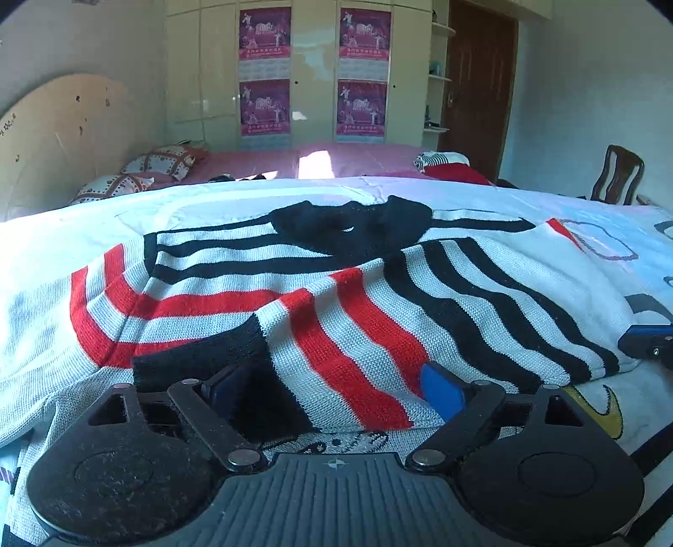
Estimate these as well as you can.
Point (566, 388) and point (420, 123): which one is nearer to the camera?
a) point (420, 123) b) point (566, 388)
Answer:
b) point (566, 388)
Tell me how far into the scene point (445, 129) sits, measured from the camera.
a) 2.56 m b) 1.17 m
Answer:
a) 2.56 m
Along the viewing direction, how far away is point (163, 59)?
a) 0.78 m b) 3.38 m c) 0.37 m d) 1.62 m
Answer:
d) 1.62 m
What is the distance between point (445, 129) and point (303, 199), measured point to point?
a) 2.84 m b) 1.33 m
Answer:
a) 2.84 m
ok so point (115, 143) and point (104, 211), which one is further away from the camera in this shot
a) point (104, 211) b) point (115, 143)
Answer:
b) point (115, 143)
